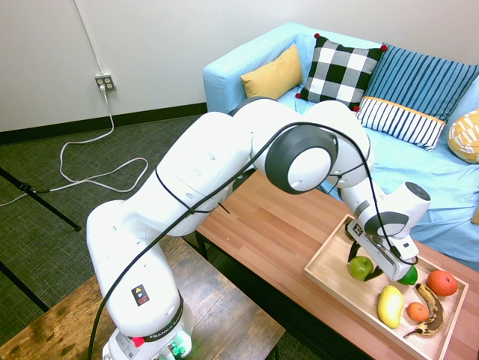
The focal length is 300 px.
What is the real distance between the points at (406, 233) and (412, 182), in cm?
13.3
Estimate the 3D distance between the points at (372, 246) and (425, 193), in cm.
22.3
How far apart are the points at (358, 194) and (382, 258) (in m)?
0.222
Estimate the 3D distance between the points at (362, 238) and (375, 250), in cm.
5.0
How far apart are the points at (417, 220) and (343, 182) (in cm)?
30.9
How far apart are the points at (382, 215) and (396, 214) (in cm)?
3.3
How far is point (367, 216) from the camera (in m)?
0.698
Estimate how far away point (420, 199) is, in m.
0.688
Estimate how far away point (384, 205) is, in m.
0.691
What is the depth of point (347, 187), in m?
0.569
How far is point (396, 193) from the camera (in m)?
0.708
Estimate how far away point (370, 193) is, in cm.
72.3
